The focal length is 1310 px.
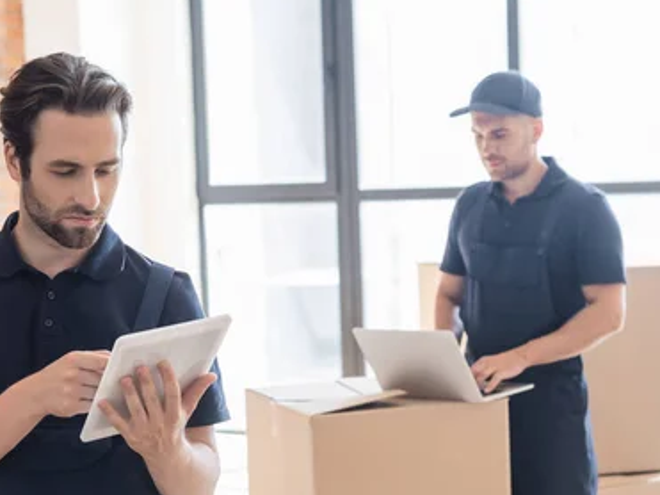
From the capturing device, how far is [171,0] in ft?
20.4

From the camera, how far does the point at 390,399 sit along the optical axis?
9.28ft

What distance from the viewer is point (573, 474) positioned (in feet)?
9.57

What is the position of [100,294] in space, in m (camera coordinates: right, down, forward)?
(-0.26, 0.05, 1.45)

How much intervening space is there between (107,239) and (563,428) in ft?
5.57

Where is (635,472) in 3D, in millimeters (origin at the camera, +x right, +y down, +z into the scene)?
(766, 565, 3314)

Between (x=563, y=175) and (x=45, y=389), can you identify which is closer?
(x=45, y=389)

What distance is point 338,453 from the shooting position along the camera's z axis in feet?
8.87

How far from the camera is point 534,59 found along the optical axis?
5.87 metres

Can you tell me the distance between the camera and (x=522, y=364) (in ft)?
9.42

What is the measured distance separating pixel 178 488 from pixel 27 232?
338 mm

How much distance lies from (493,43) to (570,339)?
10.6 feet

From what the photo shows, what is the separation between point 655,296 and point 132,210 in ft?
11.0

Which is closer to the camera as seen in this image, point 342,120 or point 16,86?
point 16,86

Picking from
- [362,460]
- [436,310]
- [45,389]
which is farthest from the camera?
[436,310]

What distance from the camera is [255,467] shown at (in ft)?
9.84

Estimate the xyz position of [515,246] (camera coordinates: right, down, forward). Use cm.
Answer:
(42, 0, 301)

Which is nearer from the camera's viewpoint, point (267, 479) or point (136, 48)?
point (267, 479)

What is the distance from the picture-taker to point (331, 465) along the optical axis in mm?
2703

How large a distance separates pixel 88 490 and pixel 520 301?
176cm

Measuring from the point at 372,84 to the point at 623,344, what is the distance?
305 cm

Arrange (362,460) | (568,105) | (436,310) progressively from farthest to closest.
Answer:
(568,105) > (436,310) > (362,460)

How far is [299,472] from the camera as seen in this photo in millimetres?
2757
